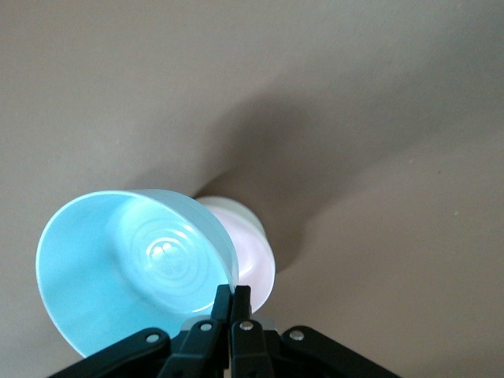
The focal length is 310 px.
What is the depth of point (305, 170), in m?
0.279
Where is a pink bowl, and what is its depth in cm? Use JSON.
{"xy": [250, 256], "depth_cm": 27.9}
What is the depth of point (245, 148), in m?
0.278
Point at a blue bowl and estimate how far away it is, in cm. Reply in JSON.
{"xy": [130, 268], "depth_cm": 20.9}
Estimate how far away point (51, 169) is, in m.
0.306
